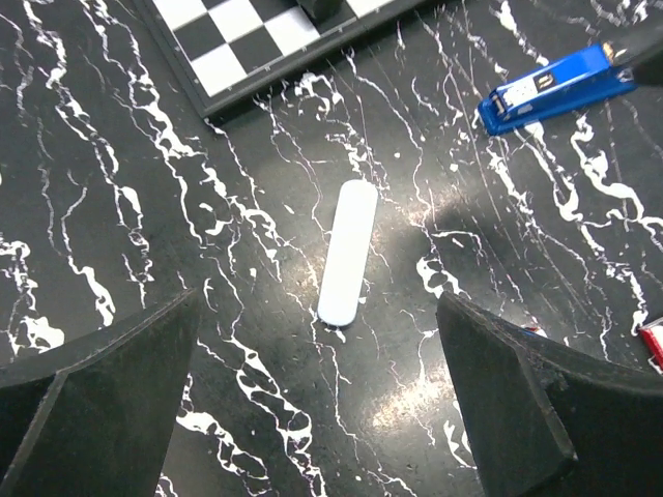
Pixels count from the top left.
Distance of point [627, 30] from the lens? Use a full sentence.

In this image, the depth of point [627, 30] is roughly 30.3 centimeters.

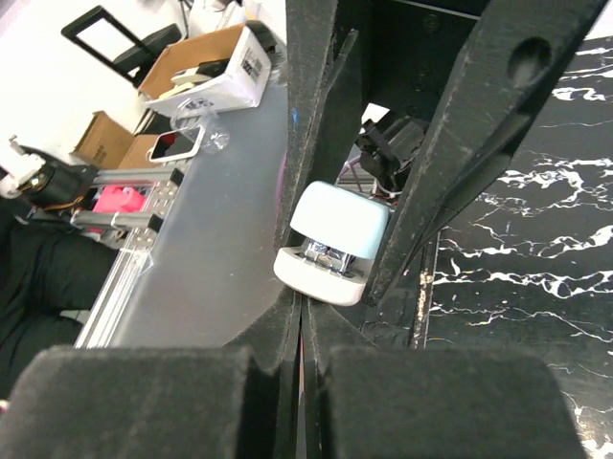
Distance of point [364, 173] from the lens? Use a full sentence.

In this image, the depth of point [364, 173] is roughly 59.6 centimeters.

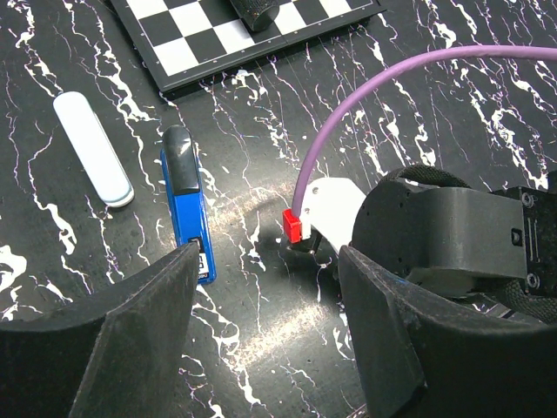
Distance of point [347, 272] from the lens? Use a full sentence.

In this image, the depth of point [347, 272] is roughly 13.1 centimeters.

